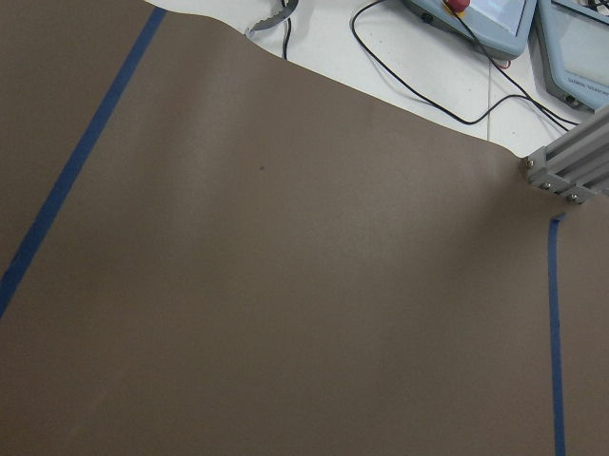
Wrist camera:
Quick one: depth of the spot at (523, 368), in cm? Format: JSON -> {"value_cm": 34.8}
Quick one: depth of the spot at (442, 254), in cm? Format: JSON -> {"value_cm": 36.5}
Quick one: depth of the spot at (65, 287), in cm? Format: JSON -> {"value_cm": 26.5}
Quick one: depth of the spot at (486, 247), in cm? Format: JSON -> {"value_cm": 38.3}
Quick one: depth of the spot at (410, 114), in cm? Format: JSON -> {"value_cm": 41.6}
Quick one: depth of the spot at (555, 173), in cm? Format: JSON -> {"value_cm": 40.7}
